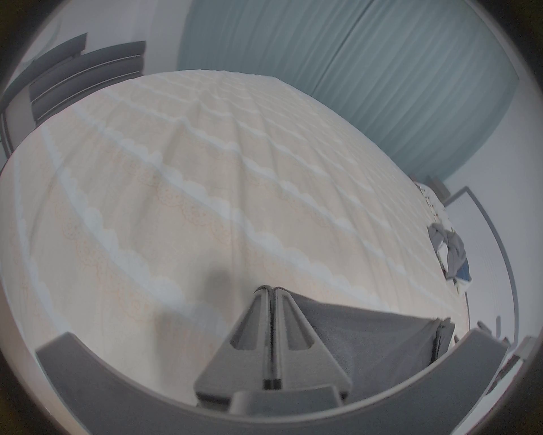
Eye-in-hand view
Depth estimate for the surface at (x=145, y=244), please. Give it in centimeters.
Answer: 8.2 cm
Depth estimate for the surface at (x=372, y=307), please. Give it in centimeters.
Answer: 13.1 cm
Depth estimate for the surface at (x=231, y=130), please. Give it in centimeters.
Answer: 19.0 cm
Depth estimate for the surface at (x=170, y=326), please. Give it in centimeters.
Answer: 6.5 cm
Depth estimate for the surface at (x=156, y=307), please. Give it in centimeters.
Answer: 6.7 cm
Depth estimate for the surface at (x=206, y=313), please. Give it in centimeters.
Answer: 7.9 cm
